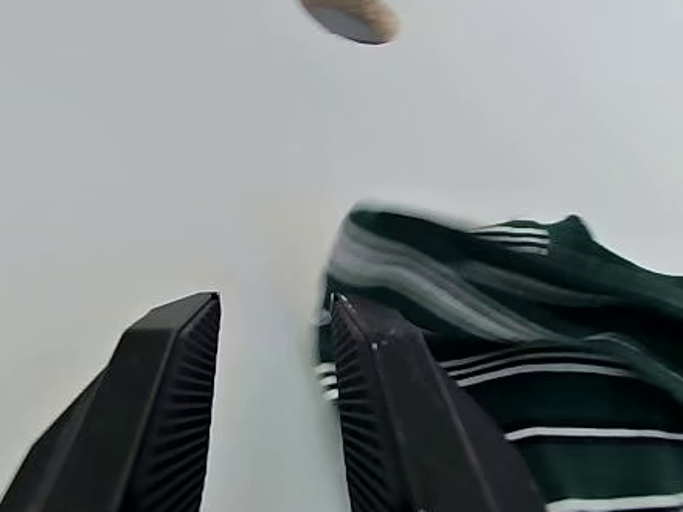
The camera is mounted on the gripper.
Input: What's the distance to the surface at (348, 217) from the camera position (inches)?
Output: around 6.0 inches
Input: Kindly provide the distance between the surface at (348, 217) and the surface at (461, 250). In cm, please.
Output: around 3.7 centimetres
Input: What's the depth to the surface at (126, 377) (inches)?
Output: around 2.4 inches
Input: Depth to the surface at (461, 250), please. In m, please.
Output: around 0.155 metres
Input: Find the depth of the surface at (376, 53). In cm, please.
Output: around 21.4 centimetres
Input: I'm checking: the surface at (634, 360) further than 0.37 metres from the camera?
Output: no
